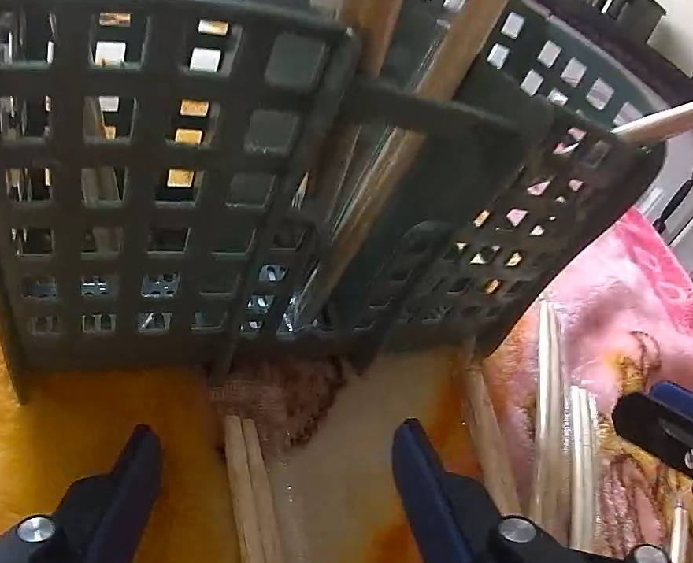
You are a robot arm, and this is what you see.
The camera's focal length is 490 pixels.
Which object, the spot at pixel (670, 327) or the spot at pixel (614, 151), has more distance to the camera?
The spot at pixel (670, 327)
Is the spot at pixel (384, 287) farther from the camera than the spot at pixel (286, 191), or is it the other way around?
The spot at pixel (384, 287)
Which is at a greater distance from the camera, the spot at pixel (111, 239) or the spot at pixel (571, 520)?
The spot at pixel (571, 520)
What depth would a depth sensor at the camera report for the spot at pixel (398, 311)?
5.6 inches
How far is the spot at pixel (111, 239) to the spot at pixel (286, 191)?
1.5 inches
